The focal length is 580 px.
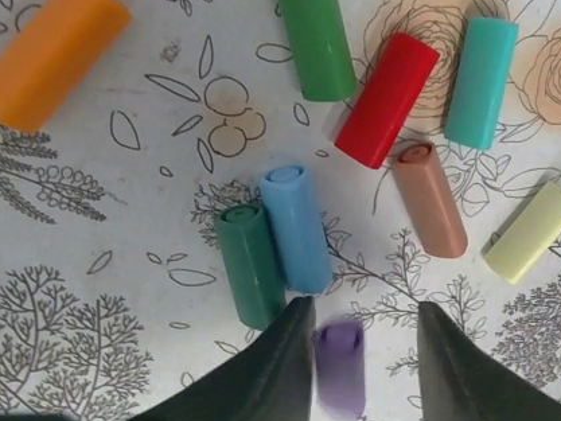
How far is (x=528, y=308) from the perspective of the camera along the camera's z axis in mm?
177

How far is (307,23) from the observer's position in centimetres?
12.2

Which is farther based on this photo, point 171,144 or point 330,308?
point 330,308

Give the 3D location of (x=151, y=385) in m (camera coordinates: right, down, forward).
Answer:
(-0.033, 0.046, 0.157)

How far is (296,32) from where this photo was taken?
12.4 cm

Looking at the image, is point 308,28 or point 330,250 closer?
point 308,28

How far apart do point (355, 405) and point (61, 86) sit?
11.1 centimetres

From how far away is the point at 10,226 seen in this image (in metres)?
0.133

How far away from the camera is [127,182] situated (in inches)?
5.29

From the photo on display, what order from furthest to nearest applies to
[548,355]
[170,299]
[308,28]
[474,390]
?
[548,355] → [170,299] → [308,28] → [474,390]

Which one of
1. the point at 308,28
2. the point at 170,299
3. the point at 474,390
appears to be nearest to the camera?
the point at 474,390

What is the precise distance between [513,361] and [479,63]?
106mm

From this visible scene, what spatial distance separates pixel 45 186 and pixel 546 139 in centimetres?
12.6

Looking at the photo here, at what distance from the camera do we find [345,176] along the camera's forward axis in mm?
145

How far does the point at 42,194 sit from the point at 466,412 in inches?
3.84

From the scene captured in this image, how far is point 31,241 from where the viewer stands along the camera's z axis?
0.135 meters

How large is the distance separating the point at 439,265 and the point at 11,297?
0.108 metres

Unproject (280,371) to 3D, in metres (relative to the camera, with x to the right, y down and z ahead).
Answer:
(0.000, 0.029, 0.105)

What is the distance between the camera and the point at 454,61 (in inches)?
5.46

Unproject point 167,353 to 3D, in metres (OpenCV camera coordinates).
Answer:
(-0.028, 0.037, 0.154)

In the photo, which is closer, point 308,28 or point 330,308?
point 308,28

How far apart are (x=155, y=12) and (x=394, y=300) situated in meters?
0.096

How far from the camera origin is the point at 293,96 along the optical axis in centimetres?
13.4
